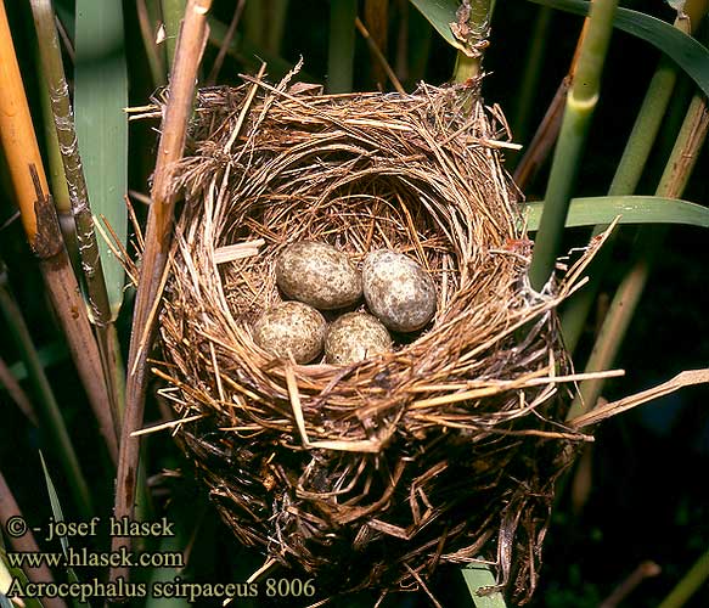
The distance from the camera to the speckled egg at 319,275 is 26.5 cm.
Between the speckled egg at 319,275 and pixel 213,140, the distance is 4.0 cm.
Pixel 310,496 appears at a camera distance of 21.1 cm.
From the lens, pixel 657,418 is about 34.6 cm away.
Pixel 310,496 lies at a distance from pixel 275,343 of about 4.8 cm.
The picture puts pixel 275,343 at a depth of 25.3 cm.
From the lens, pixel 213,140 is about 23.7 cm away.
